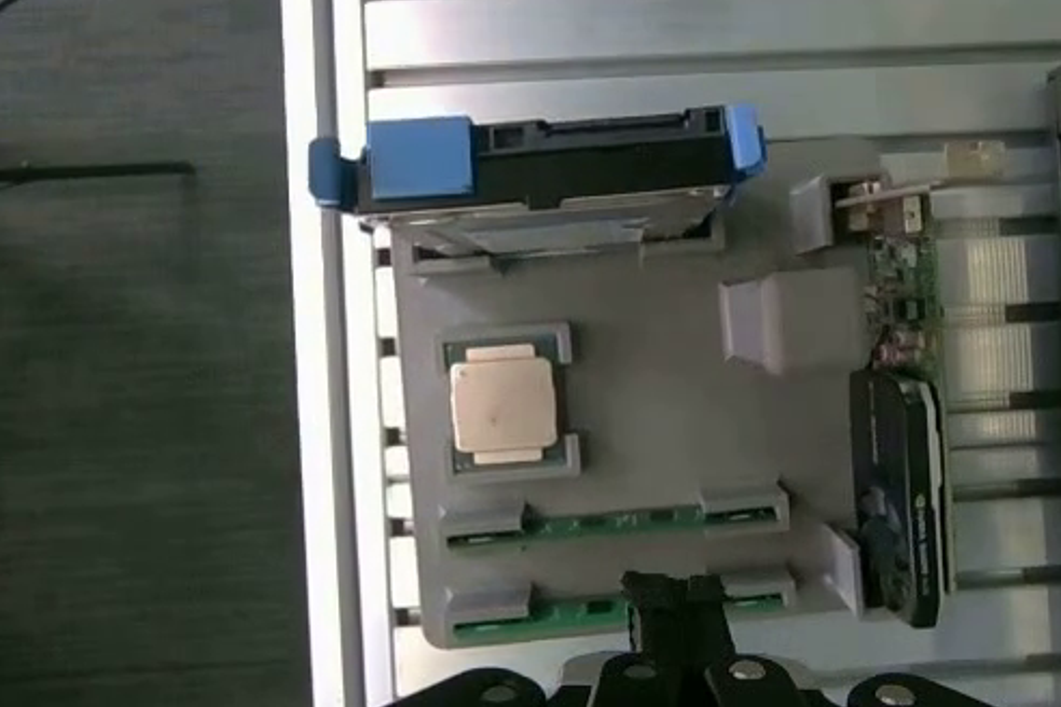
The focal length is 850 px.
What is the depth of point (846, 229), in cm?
34.1
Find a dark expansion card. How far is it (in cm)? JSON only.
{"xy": [902, 486], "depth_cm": 30.4}
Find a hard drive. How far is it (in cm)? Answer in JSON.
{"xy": [548, 164], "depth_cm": 22.5}
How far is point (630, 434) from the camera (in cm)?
37.0
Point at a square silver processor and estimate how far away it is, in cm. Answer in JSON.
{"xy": [503, 401], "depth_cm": 35.6}
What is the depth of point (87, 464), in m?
1.195
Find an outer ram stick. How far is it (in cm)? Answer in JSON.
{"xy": [585, 613], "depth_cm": 35.4}
